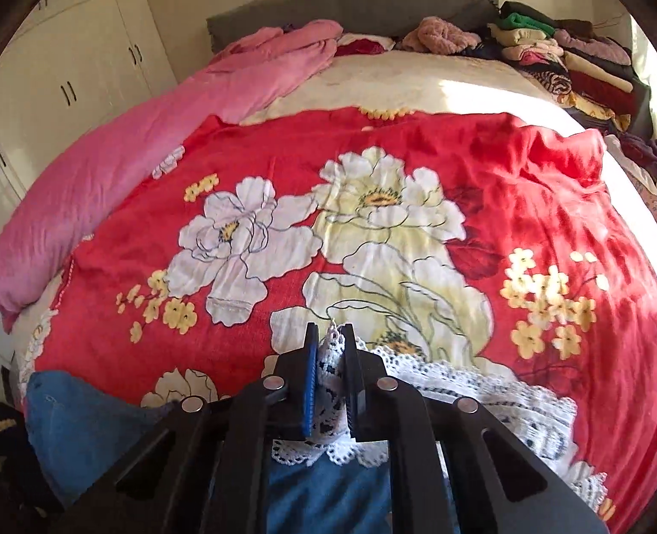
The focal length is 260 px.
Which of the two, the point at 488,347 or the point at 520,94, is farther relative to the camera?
the point at 520,94

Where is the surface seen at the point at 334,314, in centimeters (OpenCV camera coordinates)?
(0.4, 3.2, 17.7)

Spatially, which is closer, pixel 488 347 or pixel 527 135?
pixel 488 347

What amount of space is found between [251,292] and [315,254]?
5.9 centimetres

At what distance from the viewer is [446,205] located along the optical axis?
22.6cm

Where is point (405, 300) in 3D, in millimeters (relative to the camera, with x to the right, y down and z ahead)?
(54, 23, 176)

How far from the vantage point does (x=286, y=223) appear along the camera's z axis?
0.771ft

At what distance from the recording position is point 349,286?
18.8cm

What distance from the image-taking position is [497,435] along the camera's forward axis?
0.163 ft

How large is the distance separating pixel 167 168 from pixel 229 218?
331 mm

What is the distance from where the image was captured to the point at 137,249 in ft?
0.878

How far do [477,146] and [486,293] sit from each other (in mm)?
196

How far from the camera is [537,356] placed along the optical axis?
0.130 meters

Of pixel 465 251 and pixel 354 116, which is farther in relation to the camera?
pixel 354 116

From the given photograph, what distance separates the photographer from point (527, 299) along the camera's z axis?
160 millimetres

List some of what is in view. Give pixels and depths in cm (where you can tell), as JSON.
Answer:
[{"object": "red flowered blanket", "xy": [524, 190], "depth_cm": 21.4}, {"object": "lace hem", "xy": [439, 371]}]

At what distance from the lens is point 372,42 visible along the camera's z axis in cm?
105.5

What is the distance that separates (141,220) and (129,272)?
3.12 inches
